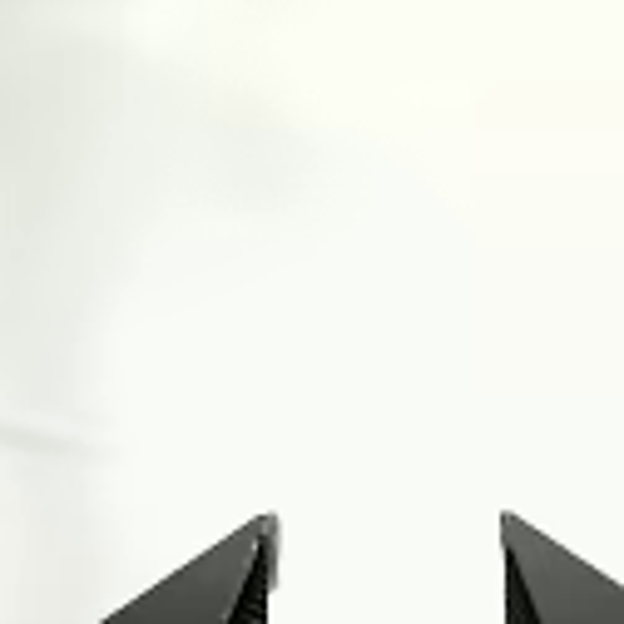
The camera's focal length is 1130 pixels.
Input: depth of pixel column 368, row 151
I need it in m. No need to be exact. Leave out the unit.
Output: 0.31
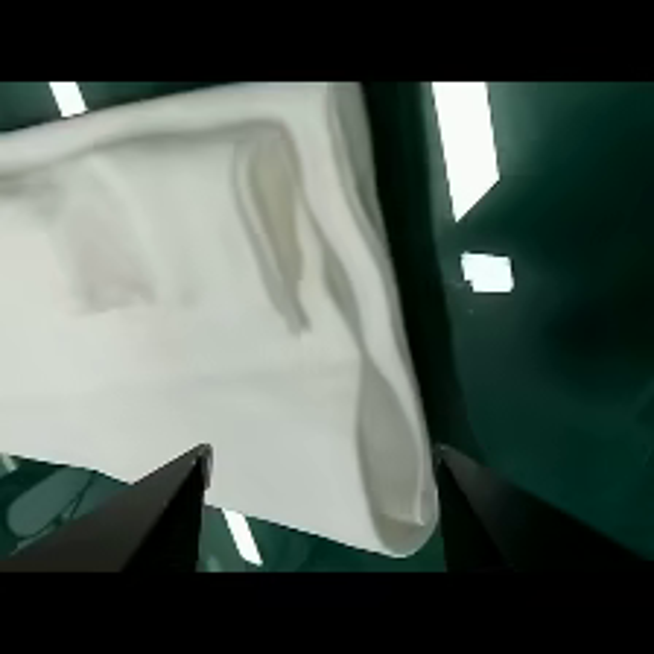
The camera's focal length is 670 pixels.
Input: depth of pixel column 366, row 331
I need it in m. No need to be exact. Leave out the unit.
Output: 0.19
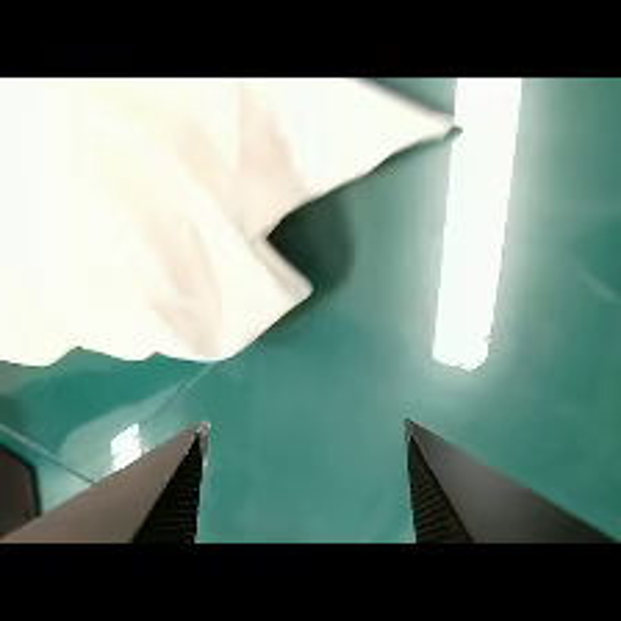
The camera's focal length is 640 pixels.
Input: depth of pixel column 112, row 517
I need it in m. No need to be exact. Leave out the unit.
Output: 0.11
